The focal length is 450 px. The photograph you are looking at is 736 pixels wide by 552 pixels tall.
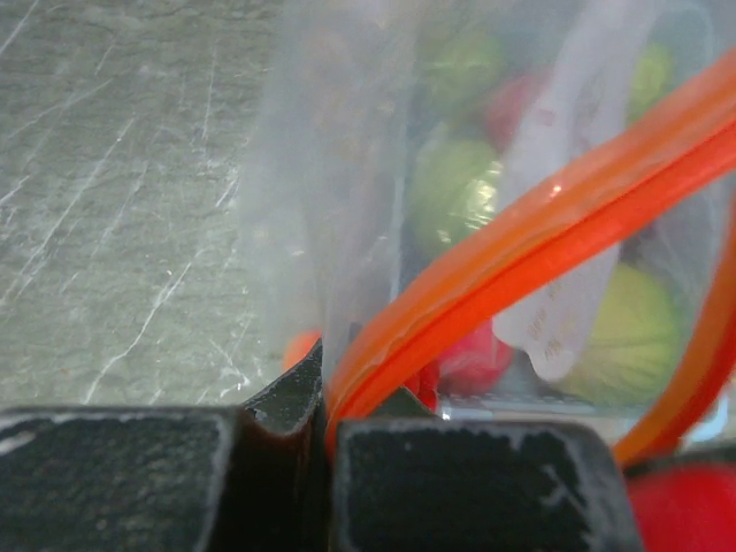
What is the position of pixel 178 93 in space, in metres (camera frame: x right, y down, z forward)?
(-0.155, -0.153, 0.368)

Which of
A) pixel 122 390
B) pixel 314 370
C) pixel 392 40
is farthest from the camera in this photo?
pixel 392 40

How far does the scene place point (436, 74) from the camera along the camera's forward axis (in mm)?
339

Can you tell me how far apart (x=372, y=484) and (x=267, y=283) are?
326 mm

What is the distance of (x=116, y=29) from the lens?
37.3 cm

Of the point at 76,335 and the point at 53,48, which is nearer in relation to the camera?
the point at 76,335

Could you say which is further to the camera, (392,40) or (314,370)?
(392,40)

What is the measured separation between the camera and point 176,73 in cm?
37.1

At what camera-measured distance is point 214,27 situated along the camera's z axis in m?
0.38

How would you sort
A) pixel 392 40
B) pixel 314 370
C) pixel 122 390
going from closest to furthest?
pixel 314 370, pixel 122 390, pixel 392 40

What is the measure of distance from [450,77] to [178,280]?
25.8 centimetres

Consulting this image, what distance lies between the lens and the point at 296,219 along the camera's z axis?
35.1 centimetres

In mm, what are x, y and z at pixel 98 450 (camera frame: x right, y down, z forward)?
(-20, 13, 33)

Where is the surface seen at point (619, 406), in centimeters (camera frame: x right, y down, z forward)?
(16.2, 8.2, 28.6)

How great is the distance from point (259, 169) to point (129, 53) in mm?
150

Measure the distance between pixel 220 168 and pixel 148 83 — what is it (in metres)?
0.10

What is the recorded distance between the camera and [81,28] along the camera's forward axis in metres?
0.37

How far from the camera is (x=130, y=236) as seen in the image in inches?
13.83

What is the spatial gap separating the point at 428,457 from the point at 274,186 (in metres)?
0.35

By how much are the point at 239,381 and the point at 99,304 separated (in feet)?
0.41

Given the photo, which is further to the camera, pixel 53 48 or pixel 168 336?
pixel 53 48

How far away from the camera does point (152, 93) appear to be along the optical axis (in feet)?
1.21

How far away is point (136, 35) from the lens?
0.37 meters
